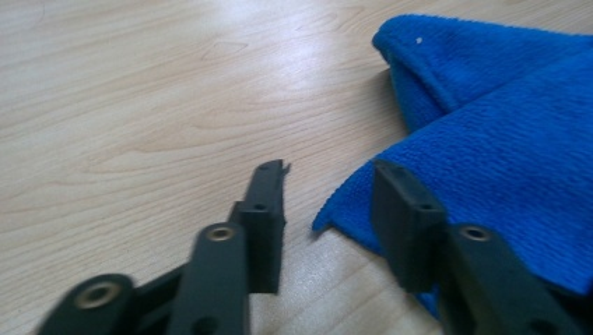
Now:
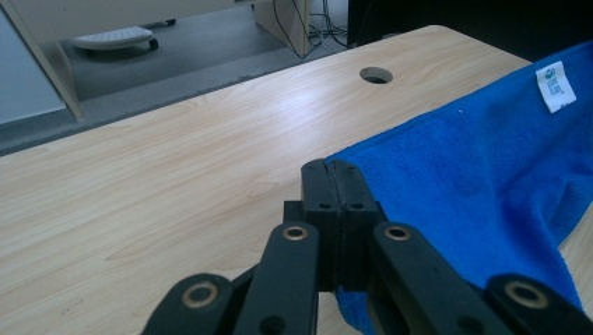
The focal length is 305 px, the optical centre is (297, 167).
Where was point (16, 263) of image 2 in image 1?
out of view
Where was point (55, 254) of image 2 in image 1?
out of view
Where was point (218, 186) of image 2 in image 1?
[157, 45]
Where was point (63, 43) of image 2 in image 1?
out of view
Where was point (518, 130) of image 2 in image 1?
out of view
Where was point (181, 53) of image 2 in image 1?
out of view
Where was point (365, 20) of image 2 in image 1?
out of view
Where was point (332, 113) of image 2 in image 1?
out of view
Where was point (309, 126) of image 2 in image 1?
out of view
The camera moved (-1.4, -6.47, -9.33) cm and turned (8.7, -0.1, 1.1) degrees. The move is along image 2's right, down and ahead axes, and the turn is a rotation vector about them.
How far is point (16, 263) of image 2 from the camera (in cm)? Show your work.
In image 1: out of view, so can't triangulate
Depth ≈ 23.8 cm
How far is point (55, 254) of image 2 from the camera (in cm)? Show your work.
In image 1: out of view, so can't triangulate
Depth ≈ 24.3 cm
